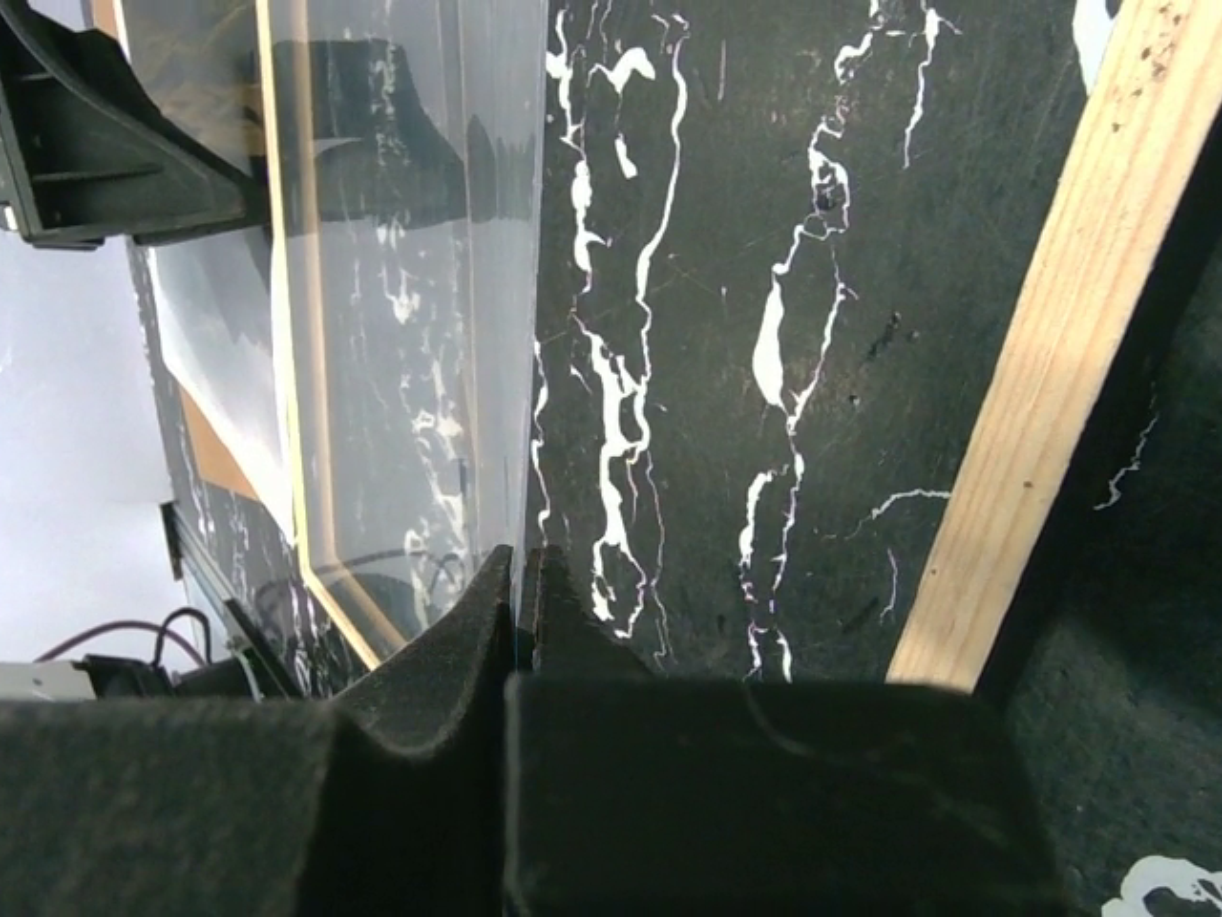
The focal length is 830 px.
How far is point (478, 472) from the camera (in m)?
0.30
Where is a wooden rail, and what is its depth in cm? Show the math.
Location: (1075, 325)
Edges: (1015, 315), (1113, 355)
Apparent size = sqrt((1113 - 1015)^2 + (355 - 315)^2) = 106 px
Actual size ≈ 1.4 cm
Depth = focal length * actual size / apparent size = 830 * 1.4 / 106 = 11.0 cm
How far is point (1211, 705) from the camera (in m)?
0.13
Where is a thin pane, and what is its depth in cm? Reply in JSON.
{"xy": [407, 287], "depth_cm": 31.9}
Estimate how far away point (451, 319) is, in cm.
29.5
